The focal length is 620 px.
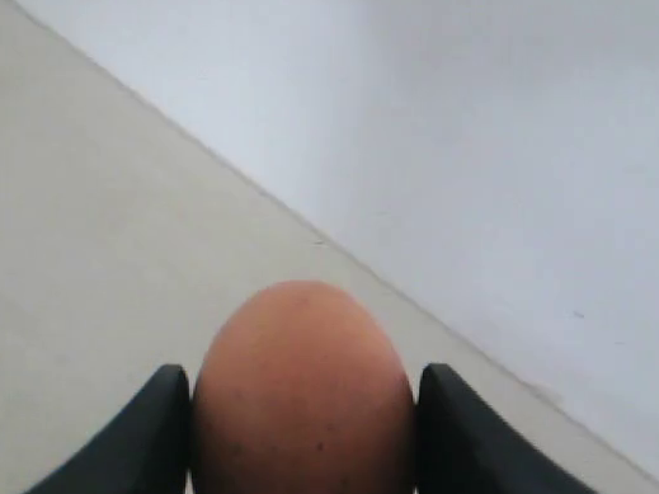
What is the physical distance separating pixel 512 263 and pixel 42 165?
0.32 m

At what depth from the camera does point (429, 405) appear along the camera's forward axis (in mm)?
110

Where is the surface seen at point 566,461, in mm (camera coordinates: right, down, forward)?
(125, 113, 338)

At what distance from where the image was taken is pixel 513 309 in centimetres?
34.0

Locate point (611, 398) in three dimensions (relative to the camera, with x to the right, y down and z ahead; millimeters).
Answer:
(144, 77, 328)

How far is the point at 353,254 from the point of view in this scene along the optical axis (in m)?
0.41

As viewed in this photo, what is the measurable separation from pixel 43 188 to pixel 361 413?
373 mm

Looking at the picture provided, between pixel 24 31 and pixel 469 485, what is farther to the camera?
pixel 24 31

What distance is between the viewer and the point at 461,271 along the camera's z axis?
351mm

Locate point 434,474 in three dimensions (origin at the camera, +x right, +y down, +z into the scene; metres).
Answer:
(0.018, 0.038, 0.107)

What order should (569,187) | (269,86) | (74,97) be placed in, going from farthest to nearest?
(74,97) → (269,86) → (569,187)

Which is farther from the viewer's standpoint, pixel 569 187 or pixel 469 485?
pixel 569 187

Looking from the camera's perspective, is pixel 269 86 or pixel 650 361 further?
pixel 269 86

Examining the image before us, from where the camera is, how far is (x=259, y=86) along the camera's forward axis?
0.39 m

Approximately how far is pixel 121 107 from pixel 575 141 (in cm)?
34.6

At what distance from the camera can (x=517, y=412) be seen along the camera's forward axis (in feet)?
1.16

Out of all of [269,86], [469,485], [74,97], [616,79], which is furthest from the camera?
[74,97]

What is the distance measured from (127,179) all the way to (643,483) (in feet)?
1.18

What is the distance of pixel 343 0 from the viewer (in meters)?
0.31

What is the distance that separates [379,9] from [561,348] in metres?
0.20

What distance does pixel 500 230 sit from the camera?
0.32m

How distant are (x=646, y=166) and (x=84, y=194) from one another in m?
0.33

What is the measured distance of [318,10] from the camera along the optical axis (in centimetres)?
32.6
